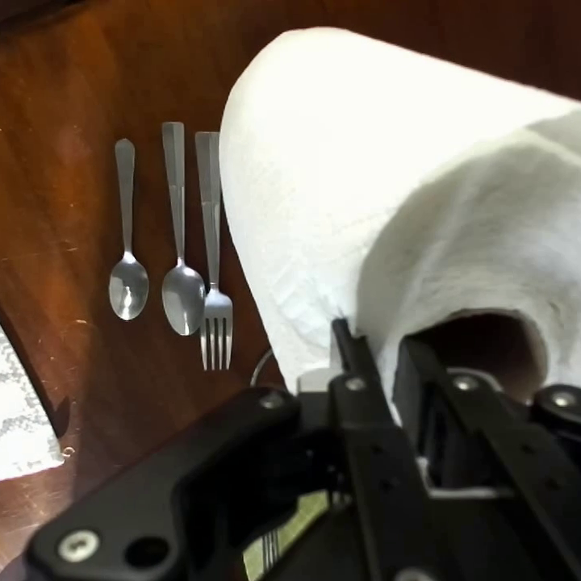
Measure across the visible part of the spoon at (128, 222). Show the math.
True size ~ 13.3 cm
Opposite edges: (128, 140), (128, 319)
Size in the image = 319 - 140 = 179 px
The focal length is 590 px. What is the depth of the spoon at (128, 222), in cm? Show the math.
Depth = focal length * true size / size in the image = 590 * 13.3 / 179 = 43.8 cm
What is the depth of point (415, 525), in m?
0.08
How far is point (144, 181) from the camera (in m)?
0.43
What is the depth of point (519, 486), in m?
0.09
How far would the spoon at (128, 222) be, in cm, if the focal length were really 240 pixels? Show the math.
Depth = focal length * true size / size in the image = 240 * 13.3 / 179 = 17.8 cm
